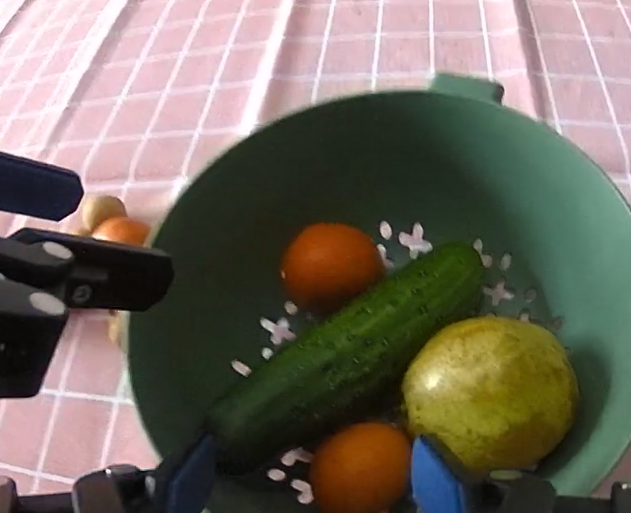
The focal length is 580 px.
Query: how far between point (68, 127) and point (490, 301)
A. 0.714 metres B. 0.337 metres
Result: B
Query: At what distance from the camera does point (30, 134) appear?
A. 0.147 metres B. 0.253 metres C. 0.086 metres D. 0.436 metres
Result: D
Query: Estimate the distance from the camera to point (490, 301).
A. 0.279 metres B. 1.606 metres C. 0.896 metres D. 0.500 metres
Result: A
Query: More than 0.7 metres between the camera and point (283, 225)?
A. No B. Yes
Result: A
Query: How long would a straight line from point (240, 61) to point (5, 15) be?
A. 0.383 metres B. 0.224 metres
Result: A
Query: Out of point (5, 15) and point (294, 310), which is closer in?
A. point (5, 15) B. point (294, 310)
Result: B
Query: What is the distance between the camera and point (240, 61)?
A. 0.216 metres B. 0.426 metres
Result: B
